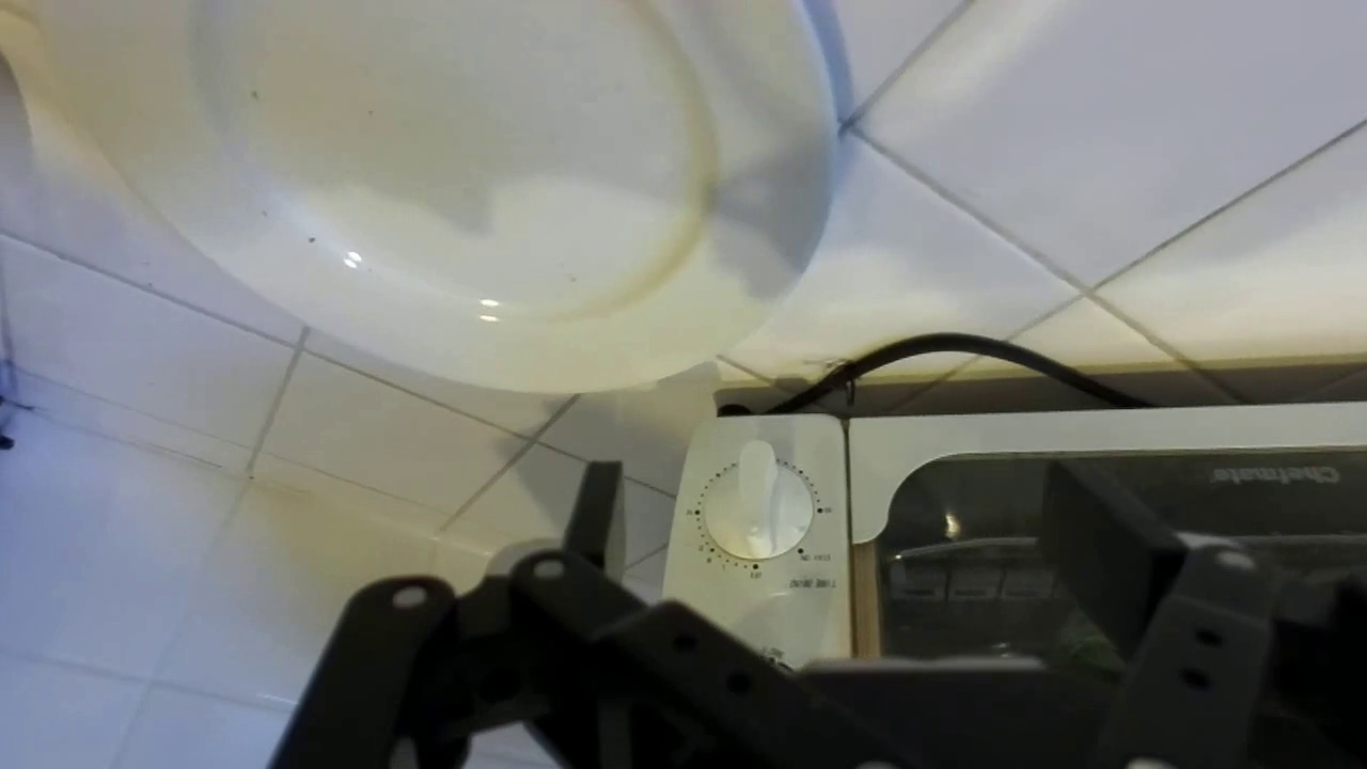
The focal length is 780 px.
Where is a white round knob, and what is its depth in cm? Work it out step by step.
Location: (756, 505)
Endpoints: (727, 550), (789, 470)
Span in the image = √((789 − 727)² + (550 − 470)²) = 101 px
Real span ≈ 3.8 cm
Distance = focal length × real span ÷ span in the image = 780 × 3.8 ÷ 101 = 29.3 cm
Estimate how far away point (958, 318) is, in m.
0.290
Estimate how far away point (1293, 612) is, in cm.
11.1
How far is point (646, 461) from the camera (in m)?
0.397
